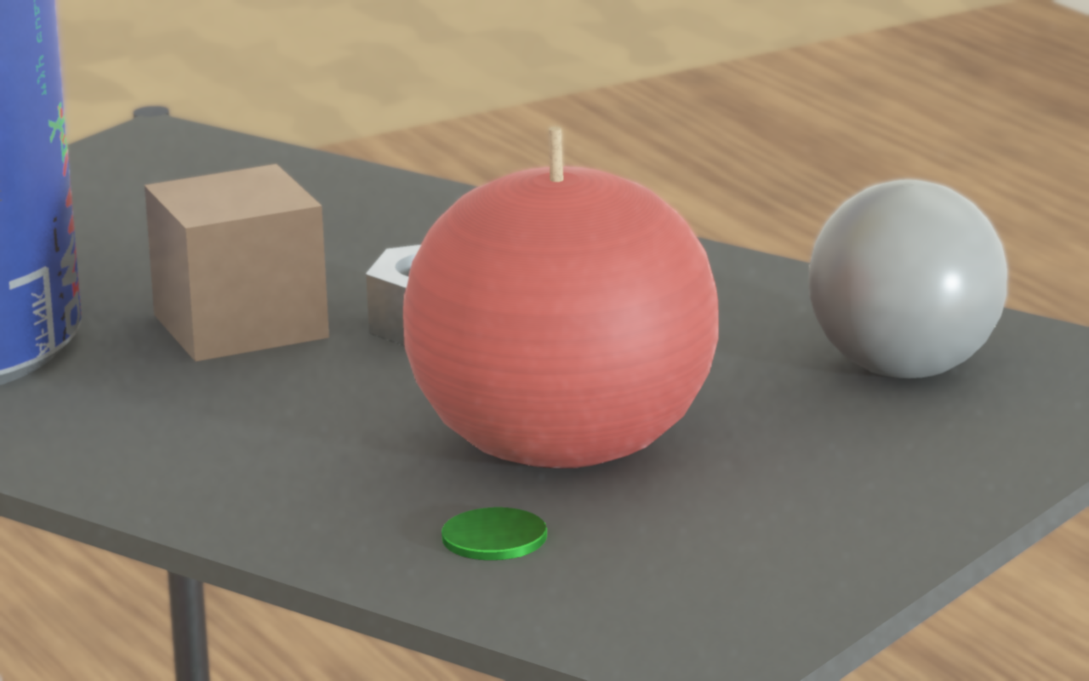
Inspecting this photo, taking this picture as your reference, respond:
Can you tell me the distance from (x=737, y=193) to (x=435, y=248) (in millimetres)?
908

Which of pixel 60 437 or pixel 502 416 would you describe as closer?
pixel 502 416

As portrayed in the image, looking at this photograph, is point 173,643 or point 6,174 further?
point 173,643

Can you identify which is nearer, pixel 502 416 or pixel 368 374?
pixel 502 416

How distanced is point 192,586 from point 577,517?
0.965 feet

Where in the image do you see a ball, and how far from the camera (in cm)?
(908,278), 72.1 cm

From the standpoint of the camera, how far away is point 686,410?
702mm

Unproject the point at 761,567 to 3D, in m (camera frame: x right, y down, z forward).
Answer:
(0.039, 0.041, 0.665)

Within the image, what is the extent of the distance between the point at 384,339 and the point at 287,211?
0.114 feet

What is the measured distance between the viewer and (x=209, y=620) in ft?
4.008

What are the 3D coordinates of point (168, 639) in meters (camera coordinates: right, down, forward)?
(-0.123, 0.098, 1.210)

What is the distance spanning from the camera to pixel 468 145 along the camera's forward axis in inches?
65.45

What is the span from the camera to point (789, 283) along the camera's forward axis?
2.609ft

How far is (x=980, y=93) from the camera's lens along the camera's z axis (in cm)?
171.0

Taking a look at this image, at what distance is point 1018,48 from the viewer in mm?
1772

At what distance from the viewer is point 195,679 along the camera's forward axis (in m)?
0.973

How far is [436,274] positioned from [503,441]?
34mm

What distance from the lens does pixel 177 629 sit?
0.968 m
